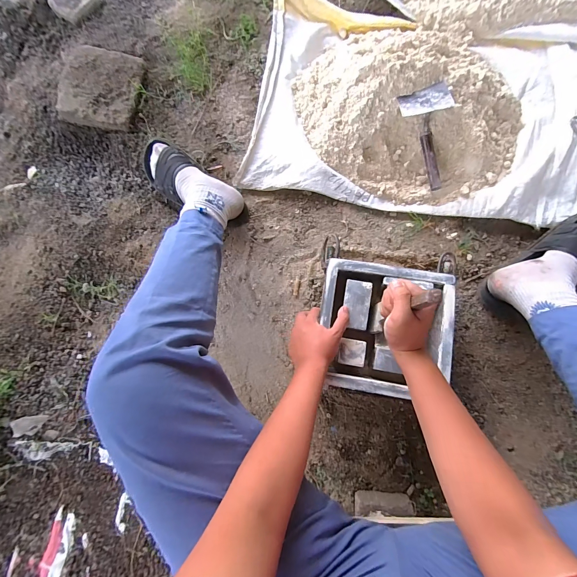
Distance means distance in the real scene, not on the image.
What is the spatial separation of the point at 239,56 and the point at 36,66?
0.615 meters

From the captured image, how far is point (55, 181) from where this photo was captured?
817 mm

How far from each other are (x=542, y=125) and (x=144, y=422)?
3.266 feet

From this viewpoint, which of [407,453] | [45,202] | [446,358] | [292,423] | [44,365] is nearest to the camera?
[292,423]

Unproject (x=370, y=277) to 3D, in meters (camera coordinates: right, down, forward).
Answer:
(0.162, -0.021, 0.590)

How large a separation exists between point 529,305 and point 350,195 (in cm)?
43.0

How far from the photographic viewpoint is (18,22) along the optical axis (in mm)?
903

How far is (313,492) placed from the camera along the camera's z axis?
1.492 feet

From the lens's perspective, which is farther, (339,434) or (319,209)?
(319,209)

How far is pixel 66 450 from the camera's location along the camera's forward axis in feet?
2.222

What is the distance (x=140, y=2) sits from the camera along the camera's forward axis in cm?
83.0

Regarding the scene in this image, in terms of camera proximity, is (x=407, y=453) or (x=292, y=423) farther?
(x=407, y=453)

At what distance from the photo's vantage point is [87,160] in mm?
815

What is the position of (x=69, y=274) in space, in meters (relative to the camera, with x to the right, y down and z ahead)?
(-0.543, -0.034, 0.741)

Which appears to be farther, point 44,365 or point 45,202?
point 45,202

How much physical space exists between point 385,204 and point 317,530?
0.649 metres

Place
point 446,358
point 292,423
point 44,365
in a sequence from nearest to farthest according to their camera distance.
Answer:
point 292,423, point 446,358, point 44,365

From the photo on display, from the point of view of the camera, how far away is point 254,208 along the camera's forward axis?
0.757 meters

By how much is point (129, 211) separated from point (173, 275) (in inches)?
15.75

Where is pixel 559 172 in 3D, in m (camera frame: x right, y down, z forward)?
(0.621, -0.267, 0.685)

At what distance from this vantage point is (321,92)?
728 mm

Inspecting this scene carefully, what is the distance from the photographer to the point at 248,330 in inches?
28.47

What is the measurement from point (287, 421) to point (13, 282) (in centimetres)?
84.1
